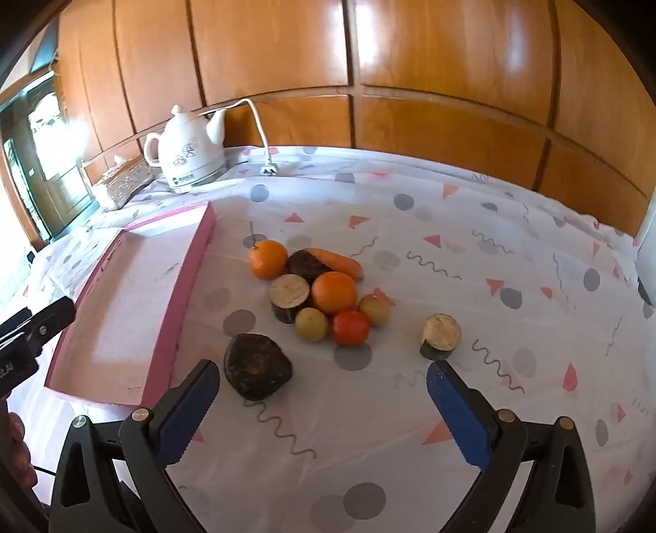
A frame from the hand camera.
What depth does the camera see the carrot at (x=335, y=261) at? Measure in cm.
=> 23.1 centimetres
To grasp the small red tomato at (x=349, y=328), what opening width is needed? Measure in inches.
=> 1.2 inches
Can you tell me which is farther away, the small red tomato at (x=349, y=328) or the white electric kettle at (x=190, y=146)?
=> The white electric kettle
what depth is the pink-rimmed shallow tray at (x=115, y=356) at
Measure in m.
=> 0.192 metres
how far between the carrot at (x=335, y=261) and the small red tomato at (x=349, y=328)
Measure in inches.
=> 2.7 inches
